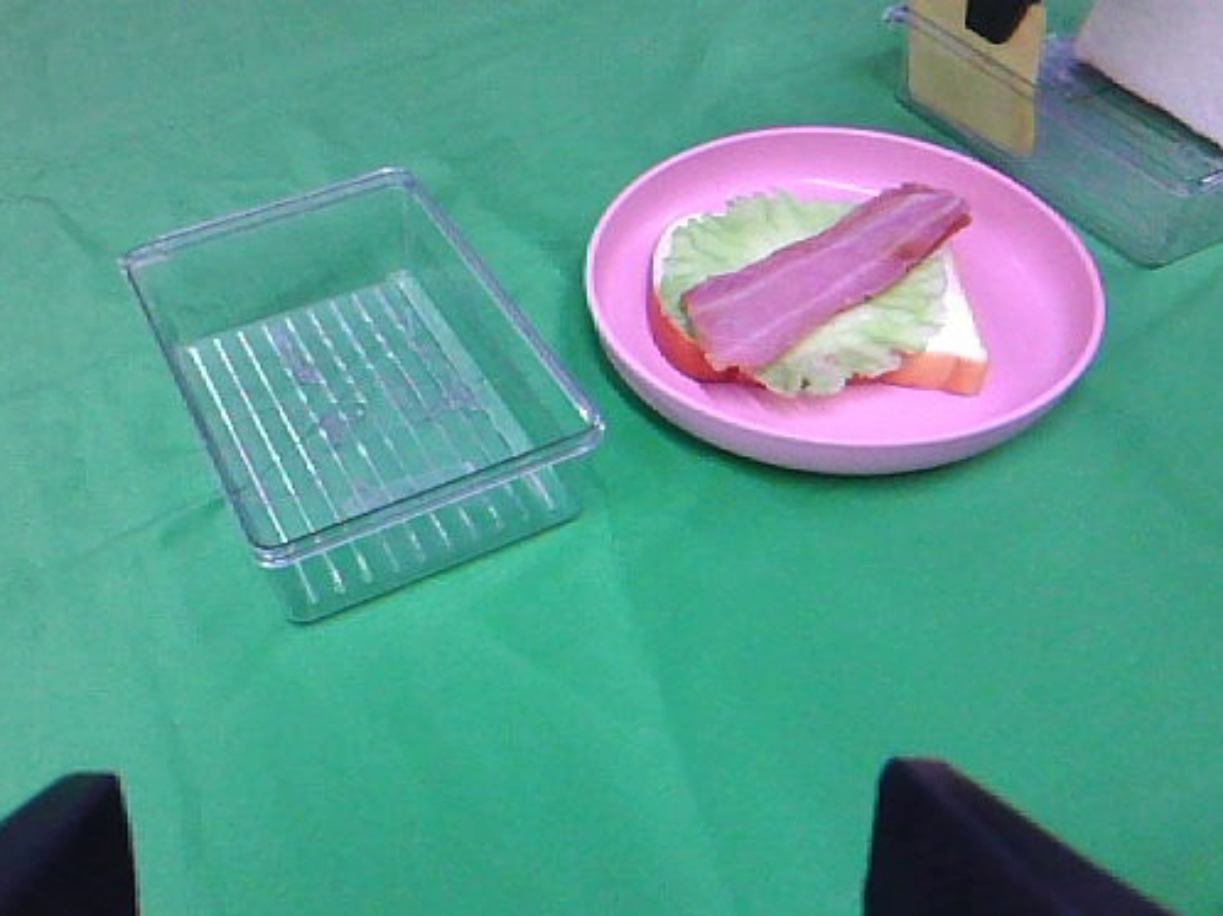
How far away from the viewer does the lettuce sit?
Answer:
492 mm.
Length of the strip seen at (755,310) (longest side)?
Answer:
130 mm.
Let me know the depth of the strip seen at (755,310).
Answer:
497 mm.
